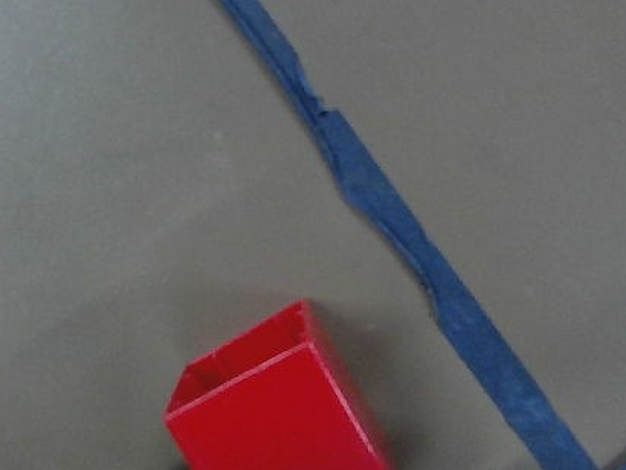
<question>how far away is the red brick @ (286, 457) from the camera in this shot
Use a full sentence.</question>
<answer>The picture puts the red brick @ (286, 457) at a depth of 4.9 inches.</answer>
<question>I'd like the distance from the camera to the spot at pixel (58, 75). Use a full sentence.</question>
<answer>By my estimate, the spot at pixel (58, 75) is 5.6 inches from the camera.</answer>
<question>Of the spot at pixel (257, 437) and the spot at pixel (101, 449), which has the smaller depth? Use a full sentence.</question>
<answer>Of the spot at pixel (257, 437) and the spot at pixel (101, 449), the shallower in depth is the spot at pixel (257, 437).</answer>
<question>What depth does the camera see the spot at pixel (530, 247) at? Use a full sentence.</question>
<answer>Looking through the camera, the spot at pixel (530, 247) is about 6.0 inches away.</answer>
